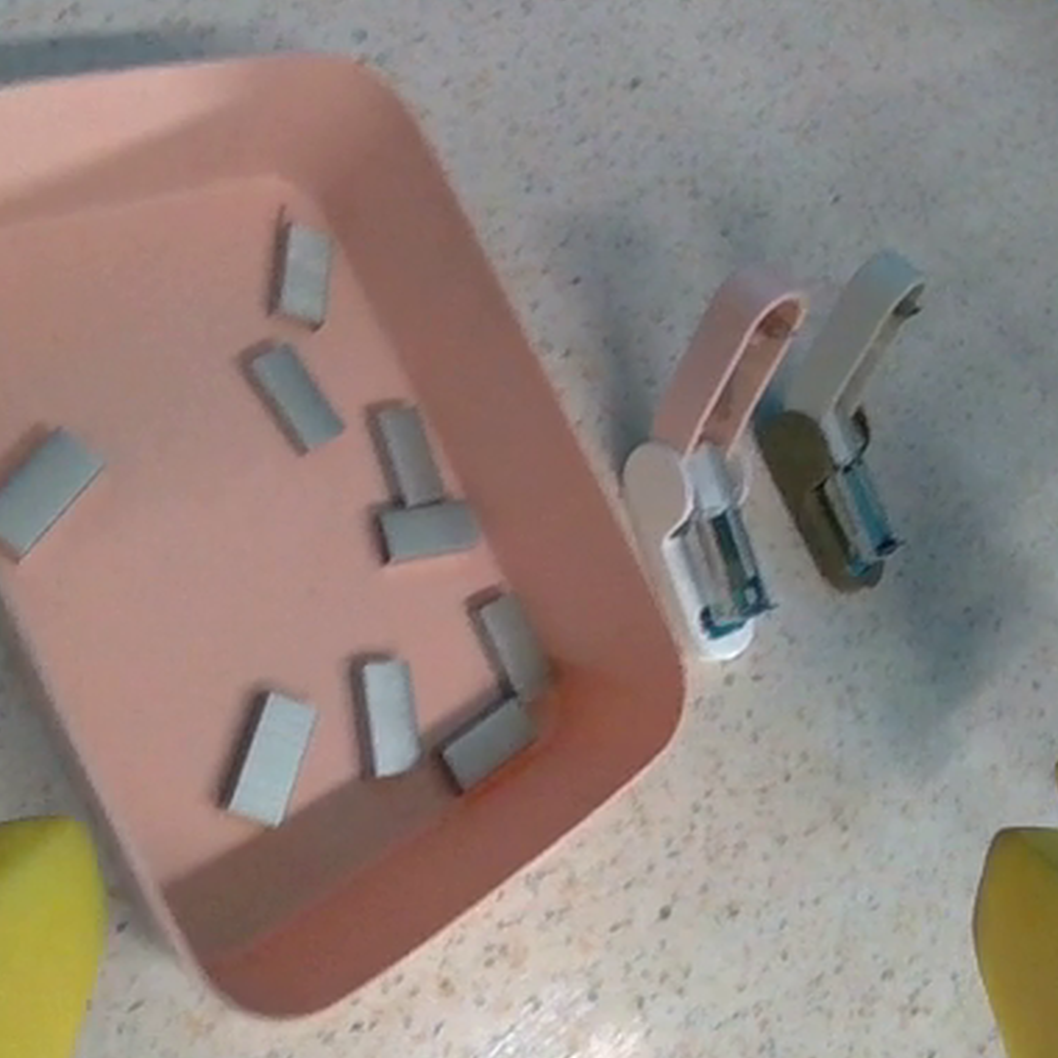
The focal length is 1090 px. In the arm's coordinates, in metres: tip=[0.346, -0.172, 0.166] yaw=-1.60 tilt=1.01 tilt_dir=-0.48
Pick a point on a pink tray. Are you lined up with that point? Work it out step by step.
Pink tray: pixel (59, 243)
Going straight down, the gripper lands at: (159, 901)
Error right in the image ≈ -0.031 m
Error up in the image ≈ 0.140 m
Image right, in the arm's axes = (cos(yaw), sin(yaw)) = (cos(-1.60), sin(-1.60)) = (-0.029, -1.000)
Image up, in the arm's axes = (-sin(yaw), cos(yaw)) = (1.000, -0.029)
Move = error right × image right + error up × image up = -0.031 × (-0.029, -1.000) + 0.140 × (1.000, -0.029) = (0.141, 0.027) m
Target = tip + move = (0.346, -0.172) + (0.141, 0.027) = (0.487, -0.145) m
Distance to move = √(0.141² + 0.027²) = 0.144 m
Lined up (within 0.02 m)? 0.144 ≥ 0.02, so no
